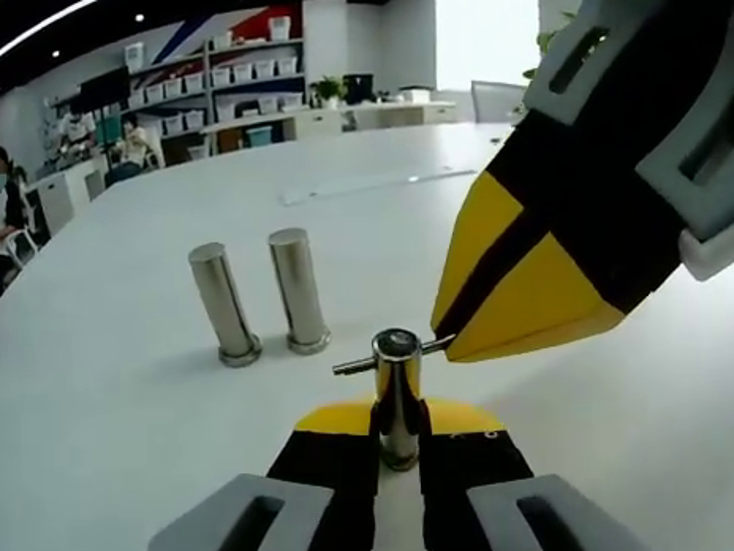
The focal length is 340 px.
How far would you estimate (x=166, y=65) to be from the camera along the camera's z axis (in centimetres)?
381.8

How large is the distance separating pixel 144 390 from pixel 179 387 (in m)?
0.025

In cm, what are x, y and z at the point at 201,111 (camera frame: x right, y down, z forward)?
(-254.0, -239.1, 416.1)

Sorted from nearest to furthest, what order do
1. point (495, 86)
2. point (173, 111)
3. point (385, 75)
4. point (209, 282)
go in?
point (209, 282) < point (495, 86) < point (173, 111) < point (385, 75)

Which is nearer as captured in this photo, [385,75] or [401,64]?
[401,64]

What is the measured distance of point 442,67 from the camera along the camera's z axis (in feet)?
12.363

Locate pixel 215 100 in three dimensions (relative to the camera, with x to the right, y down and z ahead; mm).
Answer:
(-2334, -2567, 4183)

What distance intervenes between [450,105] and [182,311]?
3424 mm

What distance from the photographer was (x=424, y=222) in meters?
0.323

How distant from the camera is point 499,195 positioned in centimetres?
8.1

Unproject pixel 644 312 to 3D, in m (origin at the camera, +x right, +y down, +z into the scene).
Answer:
(0.189, 0.030, 0.171)

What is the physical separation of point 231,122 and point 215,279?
11.397 ft

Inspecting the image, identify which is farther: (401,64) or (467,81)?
(401,64)

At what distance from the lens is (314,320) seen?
0.173 m

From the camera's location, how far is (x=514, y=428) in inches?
4.92

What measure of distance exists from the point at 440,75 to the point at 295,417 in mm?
4737

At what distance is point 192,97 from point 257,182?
5018 mm

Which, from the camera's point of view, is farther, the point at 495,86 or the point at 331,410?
the point at 495,86

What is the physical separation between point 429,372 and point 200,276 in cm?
12.1

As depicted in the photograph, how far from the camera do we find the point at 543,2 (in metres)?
1.873

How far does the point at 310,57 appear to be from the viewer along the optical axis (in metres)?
4.499

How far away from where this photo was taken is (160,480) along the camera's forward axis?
10.7 centimetres

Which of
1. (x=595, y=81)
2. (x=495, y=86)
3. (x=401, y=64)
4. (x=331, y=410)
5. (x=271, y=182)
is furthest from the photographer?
(x=401, y=64)
